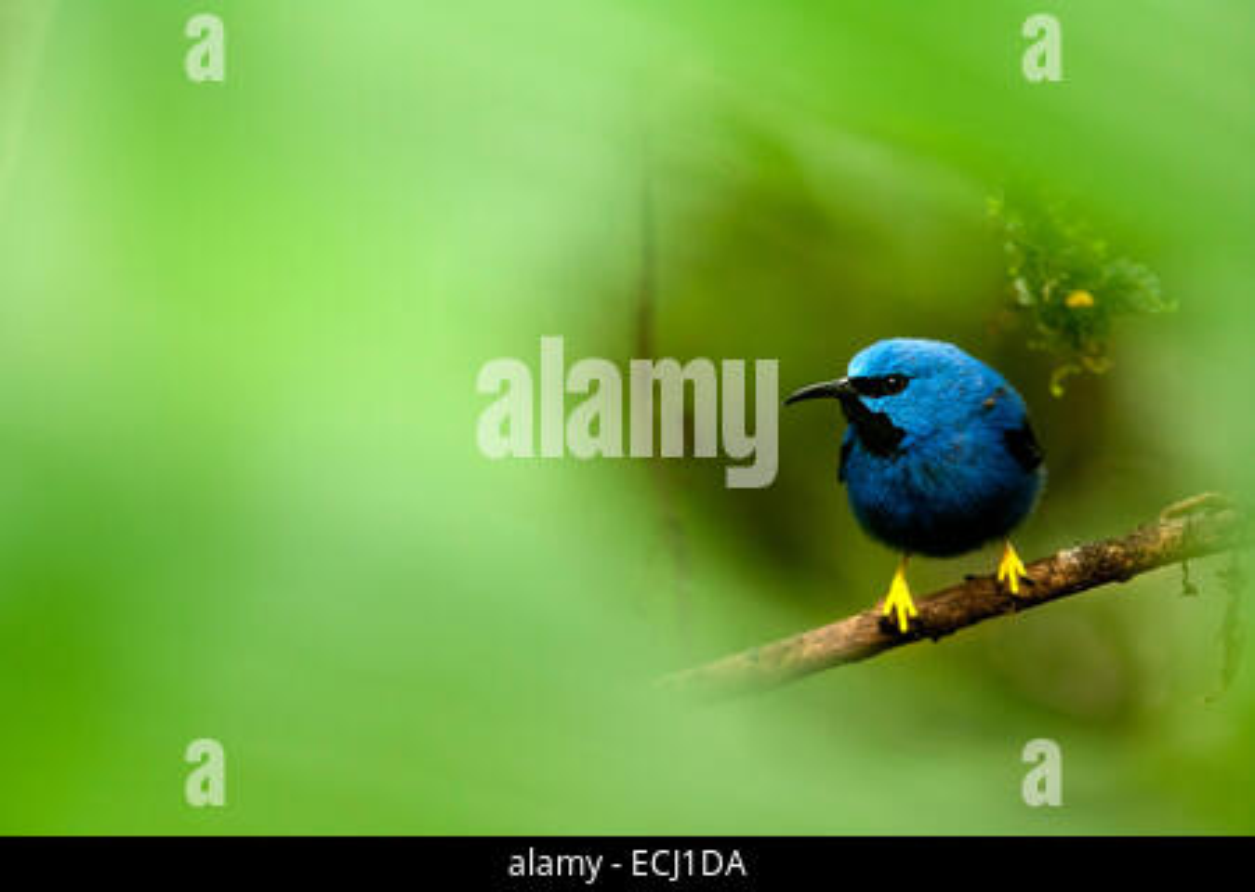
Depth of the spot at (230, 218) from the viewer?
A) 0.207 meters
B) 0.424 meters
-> A)
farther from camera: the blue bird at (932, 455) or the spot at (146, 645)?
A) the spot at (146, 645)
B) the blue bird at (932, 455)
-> B)
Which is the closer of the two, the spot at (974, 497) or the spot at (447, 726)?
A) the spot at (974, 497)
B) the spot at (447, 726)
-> B)
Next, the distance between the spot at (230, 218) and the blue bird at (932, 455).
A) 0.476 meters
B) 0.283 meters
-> B)
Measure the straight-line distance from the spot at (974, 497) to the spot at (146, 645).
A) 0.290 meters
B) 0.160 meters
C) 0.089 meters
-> A)
